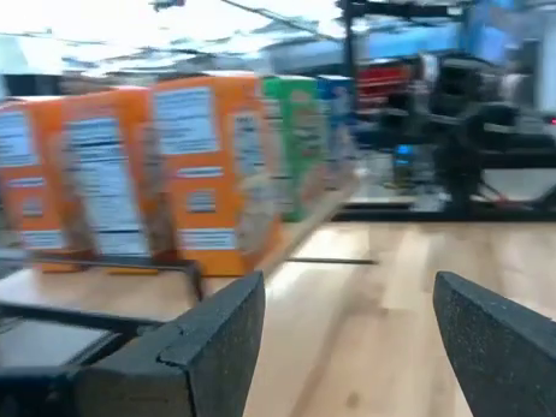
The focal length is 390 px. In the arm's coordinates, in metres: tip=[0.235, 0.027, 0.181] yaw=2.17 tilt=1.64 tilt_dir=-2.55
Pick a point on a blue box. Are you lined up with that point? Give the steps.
Blue box: pixel (337, 85)
Spot straight below the gripper: below the image
Error right in the image ~ 0.020 m
Error up in the image ~ 0.365 m
Image right, in the arm's axes = (cos(yaw), sin(yaw)) = (cos(2.17), sin(2.17)) = (-0.564, 0.826)
Image up, in the arm's axes = (-sin(yaw), cos(yaw)) = (-0.826, -0.564)
Move = error right * image right + error up * image up = 0.020 * (-0.564, 0.826) + 0.365 * (-0.826, -0.564) = (-0.313, -0.189) m
Goal = tip + move = (0.235, 0.027) + (-0.313, -0.189) = (-0.078, -0.162) m
Distance to move = sqrt((-0.313)**2 + (-0.189)**2) = 0.366 m
Lined up (within 0.02 m)? 0.366 >= 0.02, so no
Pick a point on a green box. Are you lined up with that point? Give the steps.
Green box: pixel (291, 100)
Spot straight below the gripper: below the image
Error right in the image ~ -0.026 m
Error up in the image ~ 0.248 m
Image right, in the arm's axes = (cos(yaw), sin(yaw)) = (cos(2.17), sin(2.17)) = (-0.564, 0.826)
Image up, in the arm's axes = (-sin(yaw), cos(yaw)) = (-0.826, -0.564)
Move = error right * image right + error up * image up = -0.026 * (-0.564, 0.826) + 0.248 * (-0.826, -0.564) = (-0.190, -0.161) m
Goal = tip + move = (0.235, 0.027) + (-0.190, -0.161) = (0.045, -0.134) m
Distance to move = sqrt((-0.190)**2 + (-0.161)**2) = 0.249 m
Lined up (within 0.02 m)? 0.249 >= 0.02, so no
